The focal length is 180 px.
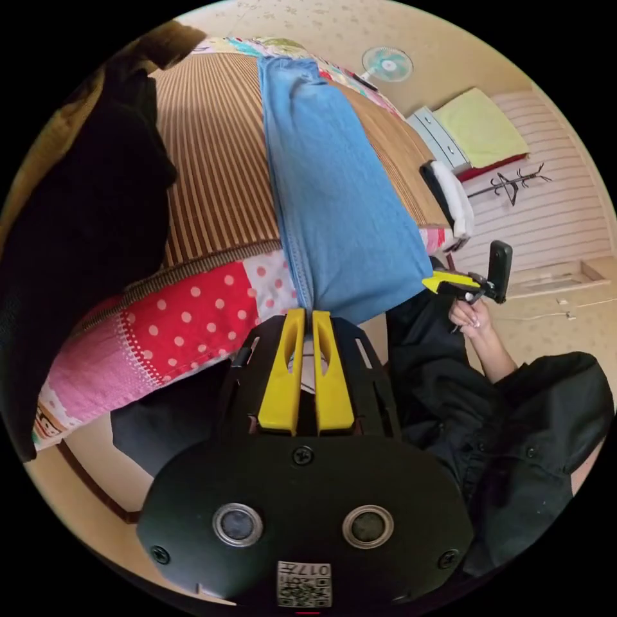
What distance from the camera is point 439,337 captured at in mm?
471

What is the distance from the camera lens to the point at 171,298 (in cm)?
13.2

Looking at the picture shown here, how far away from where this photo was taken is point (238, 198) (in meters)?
0.164

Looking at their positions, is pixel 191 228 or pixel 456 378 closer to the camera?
pixel 191 228

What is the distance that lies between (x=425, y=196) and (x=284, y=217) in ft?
2.140

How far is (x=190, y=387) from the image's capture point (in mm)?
184

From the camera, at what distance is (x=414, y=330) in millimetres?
522

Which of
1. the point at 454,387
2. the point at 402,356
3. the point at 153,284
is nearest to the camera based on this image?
the point at 153,284

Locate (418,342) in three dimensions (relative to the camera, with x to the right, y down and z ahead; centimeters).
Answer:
(33.5, 8.1, 51.1)

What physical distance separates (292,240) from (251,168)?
119mm

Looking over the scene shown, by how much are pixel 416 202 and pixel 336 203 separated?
1.284 feet

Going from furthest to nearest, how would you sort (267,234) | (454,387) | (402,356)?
(402,356)
(454,387)
(267,234)

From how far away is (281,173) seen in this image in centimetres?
18.1

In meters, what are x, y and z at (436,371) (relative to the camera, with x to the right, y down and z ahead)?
(0.350, 0.153, 0.426)

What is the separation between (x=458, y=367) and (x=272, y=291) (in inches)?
20.93

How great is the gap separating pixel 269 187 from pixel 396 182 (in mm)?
392

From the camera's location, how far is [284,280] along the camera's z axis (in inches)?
7.74

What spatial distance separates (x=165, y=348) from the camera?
133mm

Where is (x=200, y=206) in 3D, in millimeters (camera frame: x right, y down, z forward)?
(-111, -110, 143)

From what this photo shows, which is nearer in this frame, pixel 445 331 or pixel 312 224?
pixel 312 224

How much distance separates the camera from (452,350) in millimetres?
442

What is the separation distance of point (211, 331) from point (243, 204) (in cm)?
13.8
